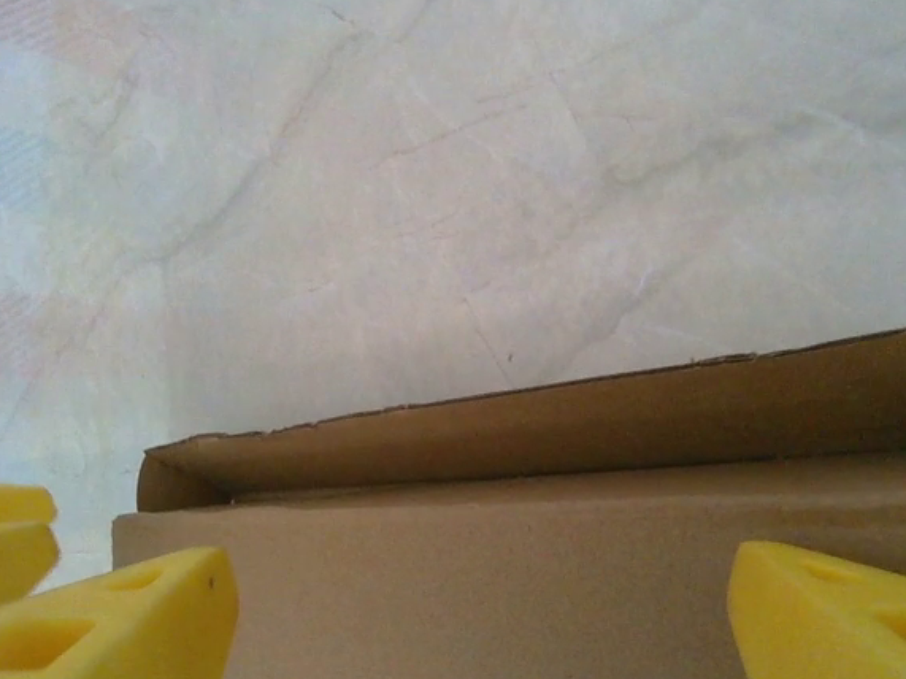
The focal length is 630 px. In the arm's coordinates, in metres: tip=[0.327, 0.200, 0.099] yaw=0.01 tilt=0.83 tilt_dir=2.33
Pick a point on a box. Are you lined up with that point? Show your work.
Box: at (500, 556)
Spot straight below the gripper: (585, 540)
Offset right in the image ≈ -0.021 m
Offset up in the image ≈ -0.006 m
Image right, in the arm's axes = (cos(yaw), sin(yaw)) = (cos(0.01), sin(0.01)) = (1.000, 0.010)
Image up, in the arm's axes = (-sin(yaw), cos(yaw)) = (-0.010, 1.000)
Move = offset right × image right + offset up × image up = -0.021 × (1.000, 0.010) + (-0.006) × (-0.010, 1.000) = (-0.021, -0.006) m
Target = tip + move = (0.327, 0.200) + (-0.021, -0.006) = (0.306, 0.194) m
Length of the move = √((-0.021)² + (-0.006)²) = 0.022 m
Lined up (within 0.02 m)? 0.022 ≥ 0.02, so no
